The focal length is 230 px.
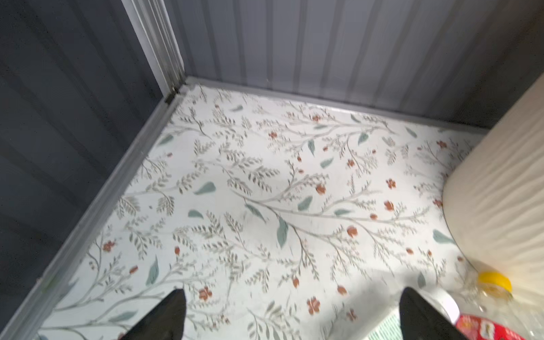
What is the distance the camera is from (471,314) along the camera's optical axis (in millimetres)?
220

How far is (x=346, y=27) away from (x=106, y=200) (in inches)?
18.38

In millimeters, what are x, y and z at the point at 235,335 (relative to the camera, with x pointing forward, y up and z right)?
(253, -168, -39)

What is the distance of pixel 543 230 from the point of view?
0.643ft

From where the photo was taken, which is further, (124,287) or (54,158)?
(54,158)

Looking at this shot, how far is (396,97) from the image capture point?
1.472ft

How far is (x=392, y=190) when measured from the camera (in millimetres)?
348

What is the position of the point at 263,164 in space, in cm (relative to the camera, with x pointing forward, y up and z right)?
(37.4, 0.8, -1.3)

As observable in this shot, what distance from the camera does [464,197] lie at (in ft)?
0.935

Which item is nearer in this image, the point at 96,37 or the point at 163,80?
the point at 96,37

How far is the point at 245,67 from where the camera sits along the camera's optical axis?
48.1 cm

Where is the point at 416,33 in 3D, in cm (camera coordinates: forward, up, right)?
(35.3, 20.8, 23.5)

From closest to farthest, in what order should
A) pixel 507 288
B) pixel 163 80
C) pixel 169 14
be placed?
pixel 507 288, pixel 169 14, pixel 163 80

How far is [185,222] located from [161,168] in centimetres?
9.8

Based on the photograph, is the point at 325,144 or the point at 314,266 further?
the point at 325,144

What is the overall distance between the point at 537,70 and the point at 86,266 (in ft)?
2.357

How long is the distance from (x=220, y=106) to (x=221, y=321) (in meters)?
0.330

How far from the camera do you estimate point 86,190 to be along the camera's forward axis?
37.6 cm

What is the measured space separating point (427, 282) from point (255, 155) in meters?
0.295

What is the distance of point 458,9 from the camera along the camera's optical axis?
12.42 inches

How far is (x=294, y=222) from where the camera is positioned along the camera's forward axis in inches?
12.65

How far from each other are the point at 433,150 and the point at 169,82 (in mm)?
546

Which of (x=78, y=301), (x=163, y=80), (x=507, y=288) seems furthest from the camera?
(x=163, y=80)
